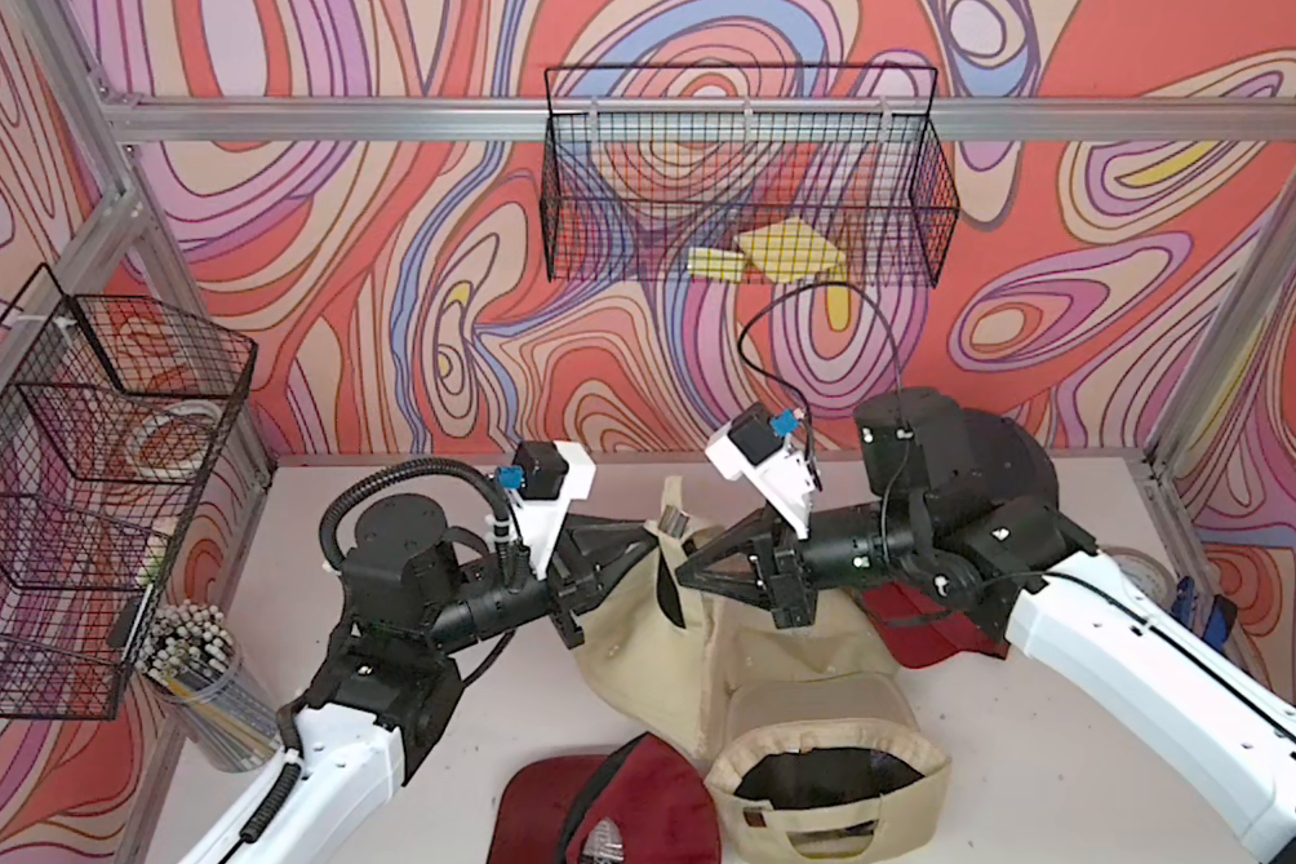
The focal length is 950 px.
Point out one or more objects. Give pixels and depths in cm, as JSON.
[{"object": "dark red cap front", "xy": [615, 858], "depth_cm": 89.0}, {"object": "beige cap upside down", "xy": [810, 775], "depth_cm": 89.2}, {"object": "grey Colorado cap", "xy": [963, 456], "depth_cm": 60.3}]
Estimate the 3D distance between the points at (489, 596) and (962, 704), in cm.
57.1
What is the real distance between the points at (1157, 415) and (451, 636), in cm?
99.8
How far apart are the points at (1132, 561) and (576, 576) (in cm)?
73.9
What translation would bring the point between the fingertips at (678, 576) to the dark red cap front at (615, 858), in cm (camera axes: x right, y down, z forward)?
-5.8, 27.0, 17.8
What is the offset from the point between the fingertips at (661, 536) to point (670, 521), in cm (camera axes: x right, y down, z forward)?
0.7, -1.1, -1.4
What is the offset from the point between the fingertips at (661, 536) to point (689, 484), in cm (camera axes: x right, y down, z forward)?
2.0, -3.5, -5.6
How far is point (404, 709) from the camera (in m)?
0.586
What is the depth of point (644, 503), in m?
0.697
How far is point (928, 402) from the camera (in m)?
0.603
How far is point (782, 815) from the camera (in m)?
0.773
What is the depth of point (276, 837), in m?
0.491
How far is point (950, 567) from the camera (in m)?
0.574
